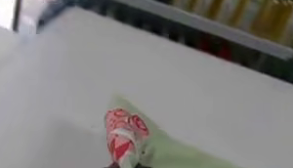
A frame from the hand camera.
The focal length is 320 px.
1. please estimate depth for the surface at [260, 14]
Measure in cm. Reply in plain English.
The surface at [260, 14] sits 109.1 centimetres from the camera.
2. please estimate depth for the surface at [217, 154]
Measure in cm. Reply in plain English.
The surface at [217, 154] sits 34.1 centimetres from the camera.
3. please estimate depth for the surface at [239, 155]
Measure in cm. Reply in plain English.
The surface at [239, 155] sits 35.6 centimetres from the camera.
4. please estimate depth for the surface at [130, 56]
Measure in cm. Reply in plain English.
The surface at [130, 56] sits 47.5 centimetres from the camera.
